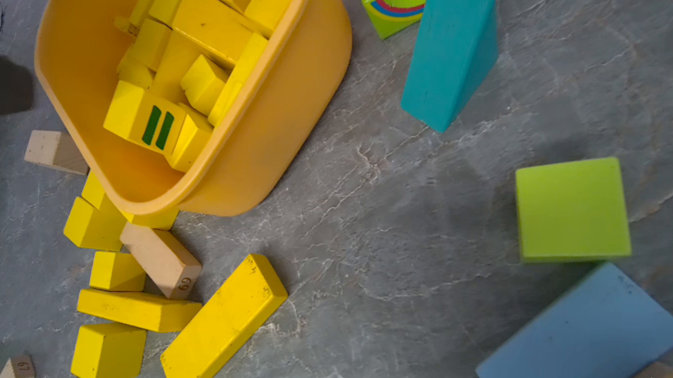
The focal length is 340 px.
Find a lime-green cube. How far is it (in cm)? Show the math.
Position in the image: (571, 209)
Endpoints: (566, 162), (577, 260)
Apparent size = sqrt((577 - 566)^2 + (260 - 162)^2) = 99 px
True size ≈ 3.1 cm
Depth = focal length * true size / apparent size = 340 * 3.1 / 99 = 10.6 cm
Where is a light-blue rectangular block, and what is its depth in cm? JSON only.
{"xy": [605, 331], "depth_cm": 11.4}
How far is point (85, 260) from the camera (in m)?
0.298
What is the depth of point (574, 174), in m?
0.114
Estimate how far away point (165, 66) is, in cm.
22.9
